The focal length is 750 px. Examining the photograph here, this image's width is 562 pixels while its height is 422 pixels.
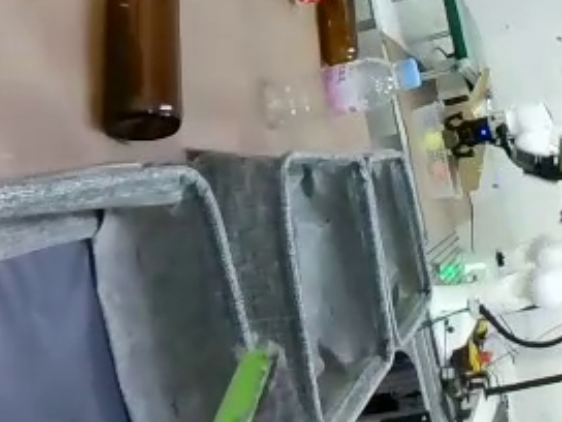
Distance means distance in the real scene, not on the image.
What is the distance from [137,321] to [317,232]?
324 millimetres

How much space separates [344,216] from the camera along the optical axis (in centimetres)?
77.3

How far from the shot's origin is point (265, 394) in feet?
0.42

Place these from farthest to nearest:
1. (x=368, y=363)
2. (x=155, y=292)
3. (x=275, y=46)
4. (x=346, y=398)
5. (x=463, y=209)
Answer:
(x=463, y=209), (x=275, y=46), (x=368, y=363), (x=346, y=398), (x=155, y=292)

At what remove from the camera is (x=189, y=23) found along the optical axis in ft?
2.19

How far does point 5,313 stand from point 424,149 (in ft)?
5.82

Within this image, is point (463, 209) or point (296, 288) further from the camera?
point (463, 209)

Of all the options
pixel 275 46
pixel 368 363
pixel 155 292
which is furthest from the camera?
pixel 275 46

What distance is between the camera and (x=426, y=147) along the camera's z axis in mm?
2072

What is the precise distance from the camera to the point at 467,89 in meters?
2.30

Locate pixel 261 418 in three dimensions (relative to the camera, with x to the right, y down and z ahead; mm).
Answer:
(-4, 35, 123)

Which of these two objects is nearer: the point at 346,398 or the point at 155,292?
the point at 155,292

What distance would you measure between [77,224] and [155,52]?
14.0cm

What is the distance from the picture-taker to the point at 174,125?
0.53 m

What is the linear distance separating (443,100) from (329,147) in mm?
1347

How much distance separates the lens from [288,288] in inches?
20.01

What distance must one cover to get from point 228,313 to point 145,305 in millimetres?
57

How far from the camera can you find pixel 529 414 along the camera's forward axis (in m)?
3.27

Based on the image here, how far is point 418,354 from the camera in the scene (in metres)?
2.03

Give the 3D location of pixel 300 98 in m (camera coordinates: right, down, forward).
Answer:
(0.023, -0.135, 0.897)

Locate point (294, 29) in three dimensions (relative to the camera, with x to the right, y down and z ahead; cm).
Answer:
(1.5, -23.4, 95.1)

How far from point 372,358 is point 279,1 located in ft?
1.49
